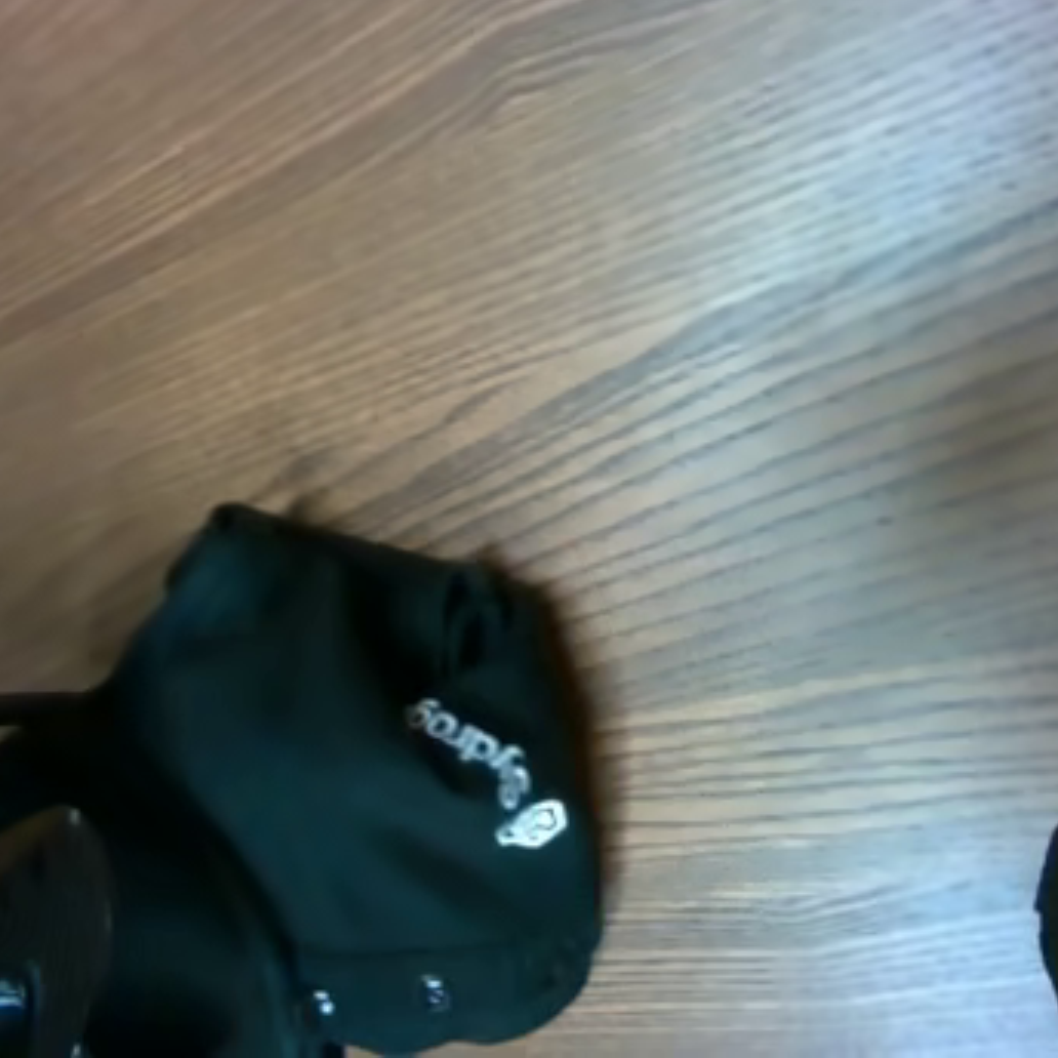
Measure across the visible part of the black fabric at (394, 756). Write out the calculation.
True size ≈ 12.1 cm
Endpoints: (241, 858), (554, 651)
Size in the image = √((554 - 241)² + (858 - 651)²) = 375 px
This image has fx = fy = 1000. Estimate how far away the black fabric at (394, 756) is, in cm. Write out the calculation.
Depth = focal length × true size / size in the image = 1000 × 12.1 / 375 = 32.3 cm
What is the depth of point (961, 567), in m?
0.290
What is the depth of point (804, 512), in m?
0.303
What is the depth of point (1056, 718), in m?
0.290
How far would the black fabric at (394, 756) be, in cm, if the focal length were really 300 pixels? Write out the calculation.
Depth = focal length × true size / size in the image = 300 × 12.1 / 375 = 9.7 cm
